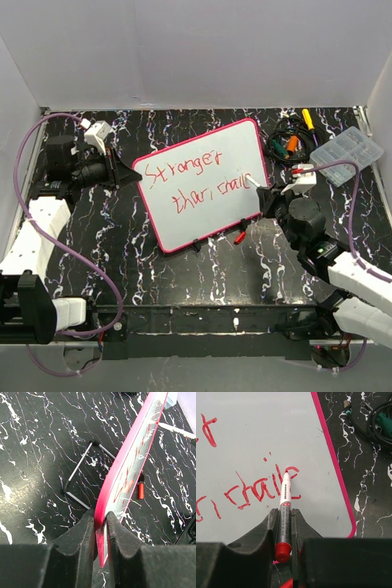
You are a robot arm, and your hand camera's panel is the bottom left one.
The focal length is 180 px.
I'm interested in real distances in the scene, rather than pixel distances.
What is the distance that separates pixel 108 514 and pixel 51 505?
0.748 feet

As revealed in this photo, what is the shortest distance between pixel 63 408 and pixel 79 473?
15.1 cm

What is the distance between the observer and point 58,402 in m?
0.390

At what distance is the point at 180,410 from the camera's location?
0.696m

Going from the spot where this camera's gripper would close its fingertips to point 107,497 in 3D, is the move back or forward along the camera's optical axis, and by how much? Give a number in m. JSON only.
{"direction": "back", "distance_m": 0.036}

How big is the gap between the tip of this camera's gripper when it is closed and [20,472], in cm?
22.3

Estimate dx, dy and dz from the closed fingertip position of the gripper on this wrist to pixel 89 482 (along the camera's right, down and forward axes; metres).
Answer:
(-0.020, -0.035, 0.242)

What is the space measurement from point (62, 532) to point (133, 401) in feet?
1.447

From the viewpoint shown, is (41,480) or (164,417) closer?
(41,480)

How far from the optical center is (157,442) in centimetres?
56.3

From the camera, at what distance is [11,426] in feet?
1.063

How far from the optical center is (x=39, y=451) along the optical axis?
1.125 feet

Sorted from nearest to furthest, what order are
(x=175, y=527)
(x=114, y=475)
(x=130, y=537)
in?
(x=130, y=537) < (x=114, y=475) < (x=175, y=527)

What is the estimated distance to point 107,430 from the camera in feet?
1.482

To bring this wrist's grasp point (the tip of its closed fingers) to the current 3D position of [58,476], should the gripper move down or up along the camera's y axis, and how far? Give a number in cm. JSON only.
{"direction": "up", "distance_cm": 4.6}

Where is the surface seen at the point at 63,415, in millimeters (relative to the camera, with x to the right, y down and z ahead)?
(-75, -165, 390)

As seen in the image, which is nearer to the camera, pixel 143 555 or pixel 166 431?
pixel 143 555

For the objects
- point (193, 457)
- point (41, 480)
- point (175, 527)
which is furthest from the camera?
point (193, 457)

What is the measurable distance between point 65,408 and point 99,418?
93 millimetres

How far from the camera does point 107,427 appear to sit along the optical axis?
0.456 meters

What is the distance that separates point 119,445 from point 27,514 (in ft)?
0.943

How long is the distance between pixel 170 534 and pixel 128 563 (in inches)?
20.09

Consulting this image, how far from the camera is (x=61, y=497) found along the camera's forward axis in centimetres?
34.7

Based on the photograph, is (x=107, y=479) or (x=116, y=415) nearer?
(x=107, y=479)

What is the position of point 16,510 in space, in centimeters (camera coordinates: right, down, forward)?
(-13.7, 3.4, 29.9)

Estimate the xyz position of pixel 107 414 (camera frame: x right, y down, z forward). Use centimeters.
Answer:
(2.6, -20.0, 46.6)

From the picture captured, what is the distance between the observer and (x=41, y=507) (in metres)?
0.322
